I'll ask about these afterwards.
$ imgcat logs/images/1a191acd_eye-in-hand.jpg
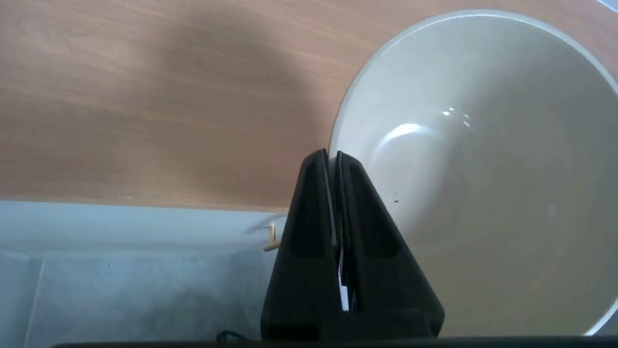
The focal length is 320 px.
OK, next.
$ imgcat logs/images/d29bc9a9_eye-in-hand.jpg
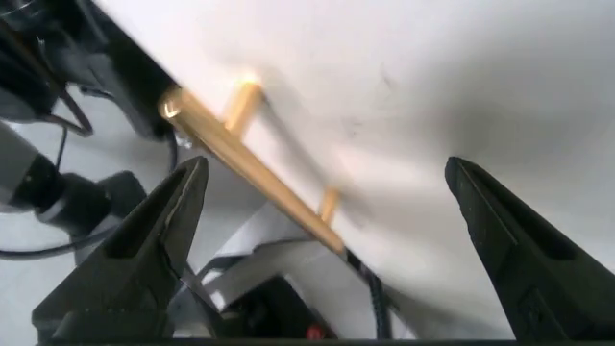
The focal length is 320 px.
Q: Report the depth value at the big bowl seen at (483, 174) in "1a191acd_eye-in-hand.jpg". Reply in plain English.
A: Looks like 173 millimetres.
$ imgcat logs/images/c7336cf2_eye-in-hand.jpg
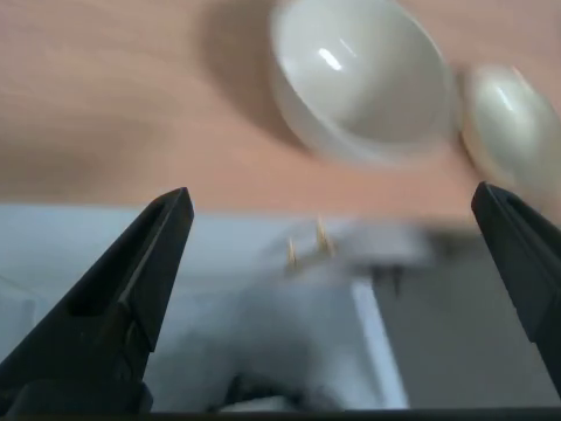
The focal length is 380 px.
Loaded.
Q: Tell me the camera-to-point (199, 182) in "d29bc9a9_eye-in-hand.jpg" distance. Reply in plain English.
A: I'd say 115 millimetres.
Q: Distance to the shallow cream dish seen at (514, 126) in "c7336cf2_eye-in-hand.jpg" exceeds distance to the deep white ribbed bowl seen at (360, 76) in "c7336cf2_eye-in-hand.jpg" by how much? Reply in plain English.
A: It's 51 millimetres deeper.
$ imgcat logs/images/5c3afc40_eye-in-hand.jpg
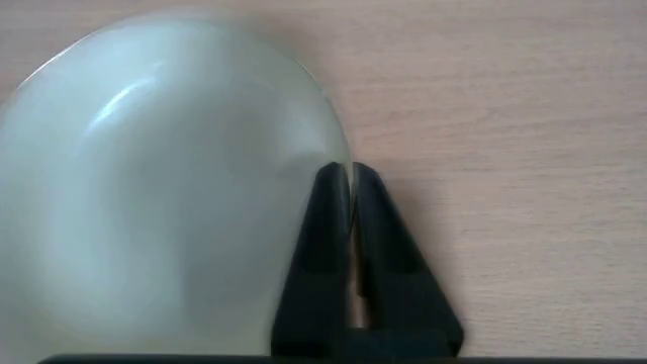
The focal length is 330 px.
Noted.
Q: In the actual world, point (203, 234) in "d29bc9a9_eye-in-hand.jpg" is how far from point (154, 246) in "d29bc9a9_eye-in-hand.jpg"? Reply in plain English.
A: That's roughly 942 millimetres.
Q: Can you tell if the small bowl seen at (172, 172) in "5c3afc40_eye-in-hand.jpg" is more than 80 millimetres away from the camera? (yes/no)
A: yes
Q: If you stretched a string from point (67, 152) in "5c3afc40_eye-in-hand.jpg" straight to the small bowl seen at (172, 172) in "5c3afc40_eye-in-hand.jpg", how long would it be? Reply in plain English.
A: ~54 millimetres
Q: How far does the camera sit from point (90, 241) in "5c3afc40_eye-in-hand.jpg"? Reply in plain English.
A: The camera is 153 millimetres from point (90, 241) in "5c3afc40_eye-in-hand.jpg".
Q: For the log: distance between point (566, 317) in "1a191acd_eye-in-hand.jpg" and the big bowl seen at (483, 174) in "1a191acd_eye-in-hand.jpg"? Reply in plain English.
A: 75 millimetres or so.
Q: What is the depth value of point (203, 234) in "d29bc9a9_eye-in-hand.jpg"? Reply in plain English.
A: The depth is 968 millimetres.
